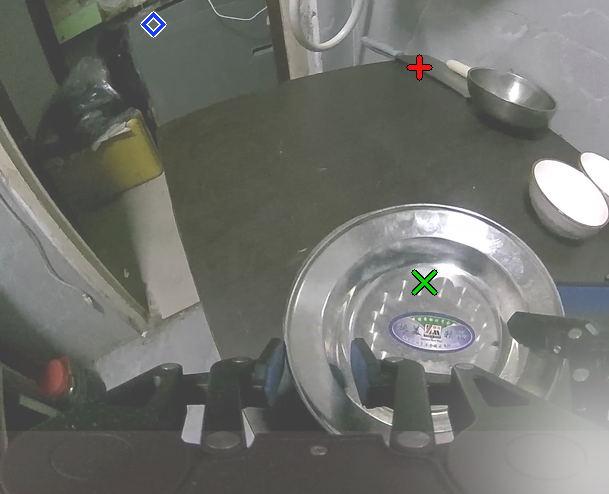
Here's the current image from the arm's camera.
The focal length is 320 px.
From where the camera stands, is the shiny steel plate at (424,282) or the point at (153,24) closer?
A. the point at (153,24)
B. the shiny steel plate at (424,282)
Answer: B. the shiny steel plate at (424,282)
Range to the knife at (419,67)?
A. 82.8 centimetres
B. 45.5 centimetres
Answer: B. 45.5 centimetres
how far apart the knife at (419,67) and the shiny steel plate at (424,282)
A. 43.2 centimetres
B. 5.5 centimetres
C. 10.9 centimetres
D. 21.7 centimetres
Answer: A. 43.2 centimetres
